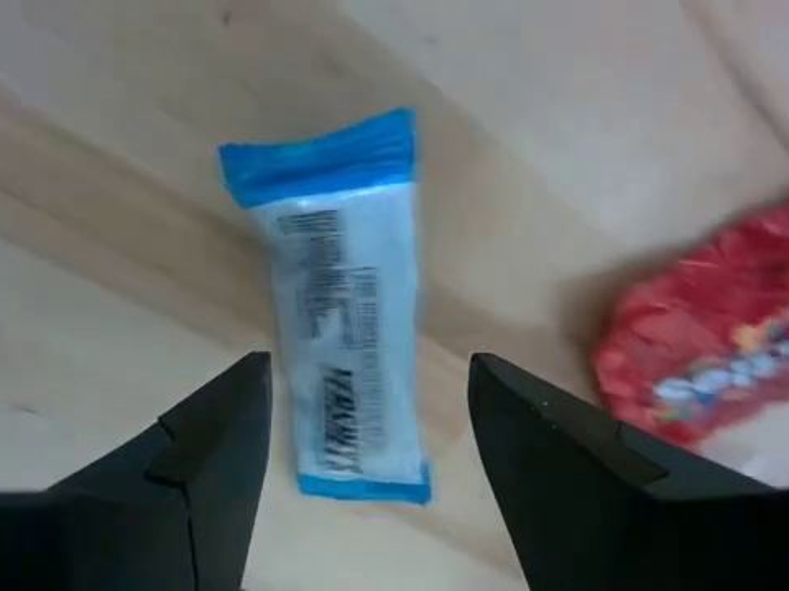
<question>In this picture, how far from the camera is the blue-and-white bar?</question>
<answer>0.102 meters</answer>
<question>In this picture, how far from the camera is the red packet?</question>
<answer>0.130 meters</answer>
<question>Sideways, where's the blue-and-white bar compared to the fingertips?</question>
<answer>Left by 0.008 meters</answer>
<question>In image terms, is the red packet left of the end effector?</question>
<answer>No</answer>
